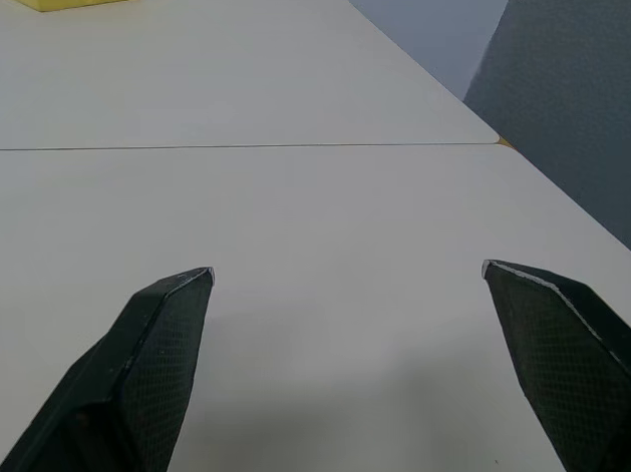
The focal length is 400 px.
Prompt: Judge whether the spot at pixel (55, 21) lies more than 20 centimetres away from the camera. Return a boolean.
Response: true

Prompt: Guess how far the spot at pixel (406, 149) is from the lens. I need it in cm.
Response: 26.2 centimetres

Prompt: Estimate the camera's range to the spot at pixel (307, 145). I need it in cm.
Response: 24.2 centimetres

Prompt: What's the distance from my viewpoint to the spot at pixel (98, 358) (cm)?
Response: 6.1 centimetres

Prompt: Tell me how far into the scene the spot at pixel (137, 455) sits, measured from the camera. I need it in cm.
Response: 6.1 centimetres

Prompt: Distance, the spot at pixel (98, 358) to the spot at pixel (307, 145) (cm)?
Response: 19.7 centimetres

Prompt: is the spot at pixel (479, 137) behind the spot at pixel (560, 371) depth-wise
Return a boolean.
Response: true

